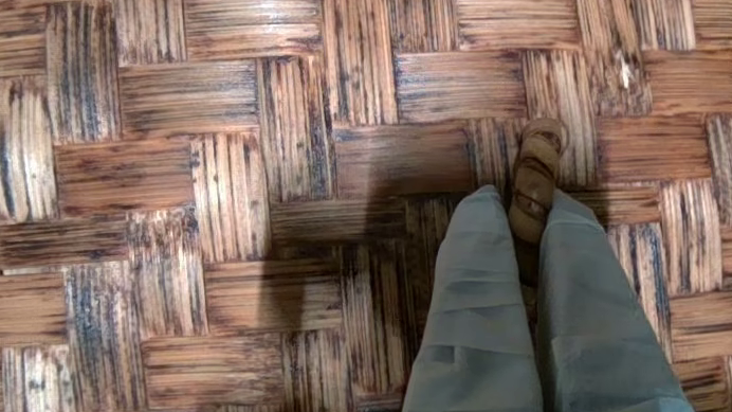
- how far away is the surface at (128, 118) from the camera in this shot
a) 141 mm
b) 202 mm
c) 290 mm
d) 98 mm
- a
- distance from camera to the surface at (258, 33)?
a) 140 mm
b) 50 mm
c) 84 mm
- a
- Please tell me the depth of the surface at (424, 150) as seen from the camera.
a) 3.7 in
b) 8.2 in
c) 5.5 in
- c
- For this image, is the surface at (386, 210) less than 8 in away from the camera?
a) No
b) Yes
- b
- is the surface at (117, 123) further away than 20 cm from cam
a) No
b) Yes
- a
